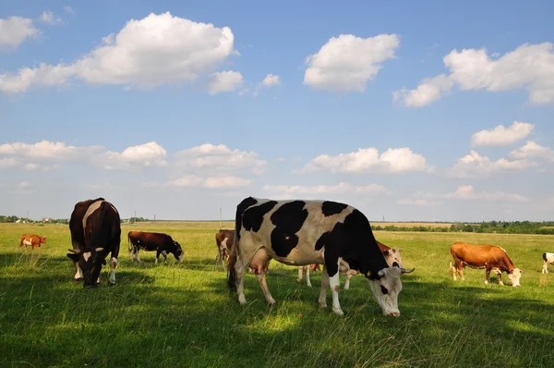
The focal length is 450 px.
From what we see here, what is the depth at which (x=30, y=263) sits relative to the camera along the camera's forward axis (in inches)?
524

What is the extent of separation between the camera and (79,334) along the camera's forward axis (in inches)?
262

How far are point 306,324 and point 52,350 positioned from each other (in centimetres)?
409

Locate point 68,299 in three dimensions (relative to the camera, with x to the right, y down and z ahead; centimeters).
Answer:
(-403, 222, 873)

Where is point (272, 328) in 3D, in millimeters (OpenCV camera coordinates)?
(-71, 2452, 7664)

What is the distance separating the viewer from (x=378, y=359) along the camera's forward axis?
20.4 feet

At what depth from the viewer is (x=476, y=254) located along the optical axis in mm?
22125

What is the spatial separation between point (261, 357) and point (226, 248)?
1624 centimetres

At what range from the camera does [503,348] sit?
766 centimetres

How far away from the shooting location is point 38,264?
47.7 feet

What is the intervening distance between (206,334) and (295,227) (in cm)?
348

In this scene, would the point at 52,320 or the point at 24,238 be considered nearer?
the point at 52,320

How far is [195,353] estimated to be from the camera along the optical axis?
245 inches

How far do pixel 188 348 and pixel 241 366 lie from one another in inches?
35.5

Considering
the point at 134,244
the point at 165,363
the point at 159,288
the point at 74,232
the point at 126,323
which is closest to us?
the point at 165,363

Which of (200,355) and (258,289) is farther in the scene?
(258,289)

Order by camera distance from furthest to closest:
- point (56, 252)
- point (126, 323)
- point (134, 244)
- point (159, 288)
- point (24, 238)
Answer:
point (24, 238) → point (134, 244) → point (56, 252) → point (159, 288) → point (126, 323)

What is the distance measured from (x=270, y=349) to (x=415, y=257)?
105ft

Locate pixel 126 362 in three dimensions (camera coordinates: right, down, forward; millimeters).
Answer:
(-1942, 2298, 5809)

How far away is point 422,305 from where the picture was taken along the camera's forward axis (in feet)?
38.5

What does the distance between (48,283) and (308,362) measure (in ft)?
26.2

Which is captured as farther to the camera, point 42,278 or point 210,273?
point 210,273

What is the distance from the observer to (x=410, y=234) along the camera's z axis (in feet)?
256
